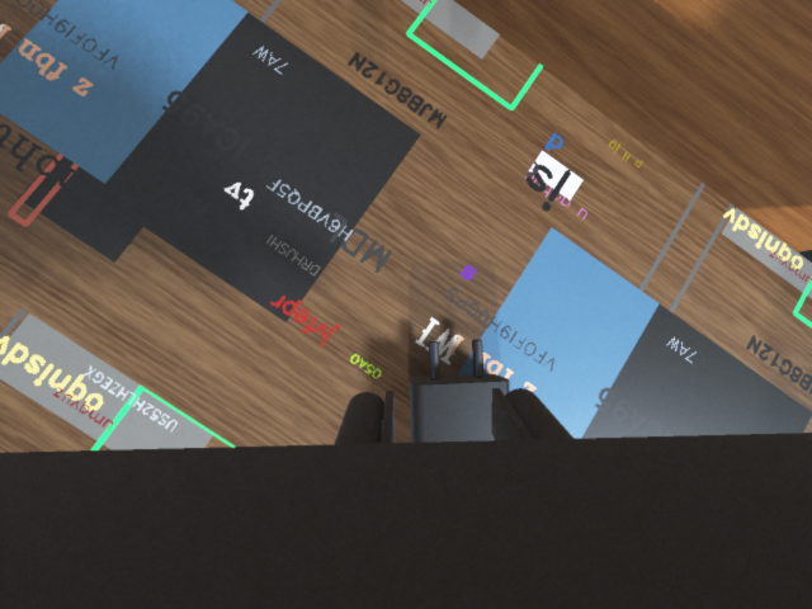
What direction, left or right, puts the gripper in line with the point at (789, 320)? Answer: Right.
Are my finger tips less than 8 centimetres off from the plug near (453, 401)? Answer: yep
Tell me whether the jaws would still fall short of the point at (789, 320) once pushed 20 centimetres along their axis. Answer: nope
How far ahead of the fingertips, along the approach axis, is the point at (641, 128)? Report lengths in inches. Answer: Approximately 11.8 inches.
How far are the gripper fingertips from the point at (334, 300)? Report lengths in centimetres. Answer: About 8.0 centimetres from the point at (334, 300).
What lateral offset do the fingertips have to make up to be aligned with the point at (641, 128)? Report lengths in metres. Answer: Something like 0.236 metres to the right.
